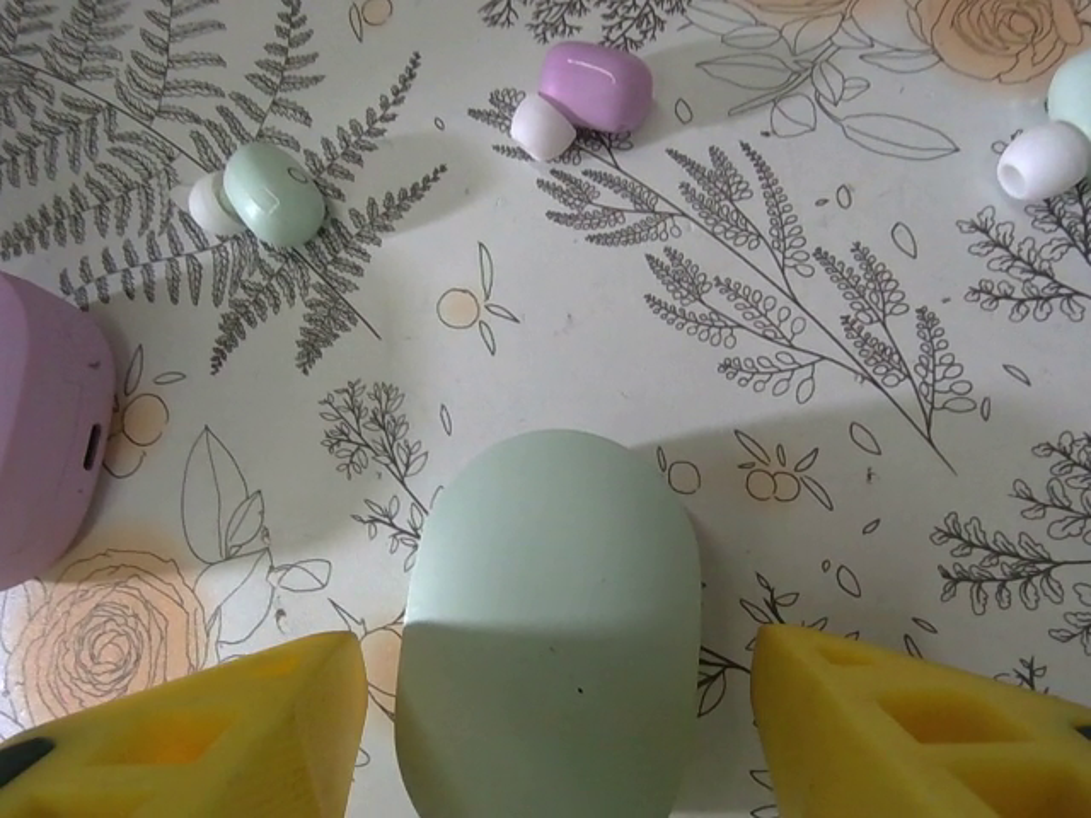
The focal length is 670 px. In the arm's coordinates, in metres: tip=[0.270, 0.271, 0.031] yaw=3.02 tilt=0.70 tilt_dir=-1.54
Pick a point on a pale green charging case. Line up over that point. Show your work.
Pale green charging case: at (554, 631)
Going straight down, the gripper lands at: (558, 662)
Error right in the image ≈ 0.001 m
Error up in the image ≈ 0.005 m
Image right, in the arm's axes = (cos(yaw), sin(yaw)) = (cos(3.02), sin(3.02)) = (-0.993, 0.121)
Image up, in the arm's axes = (-sin(yaw), cos(yaw)) = (-0.121, -0.993)
Move = error right × image right + error up × image up = 0.001 × (-0.993, 0.121) + 0.005 × (-0.121, -0.993) = (-0.002, -0.005) m
New position = tip + move = (0.270, 0.271) + (-0.002, -0.005) = (0.268, 0.266) m
Length of the move = √((-0.002)² + (-0.005)²) = 0.005 m
Lined up before the move (within 0.02 m)? 0.005 < 0.02, so yes
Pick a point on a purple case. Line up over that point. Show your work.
Purple case: at (43, 426)
Going straight down, the gripper lands at: (558, 662)
Error right in the image ≈ -0.088 m
Error up in the image ≈ 0.039 m
Image right, in the arm's axes = (cos(yaw), sin(yaw)) = (cos(3.02), sin(3.02)) = (-0.993, 0.121)
Image up, in the arm's axes = (-sin(yaw), cos(yaw)) = (-0.121, -0.993)
Move = error right × image right + error up × image up = -0.088 × (-0.993, 0.121) + 0.039 × (-0.121, -0.993) = (0.083, -0.049) m
New position = tip + move = (0.270, 0.271) + (0.083, -0.049) = (0.353, 0.222) m
Length of the move = √(0.083² + (-0.049)²) = 0.096 m
Lined up before the move (within 0.02 m)? 0.096 ≥ 0.02, so no
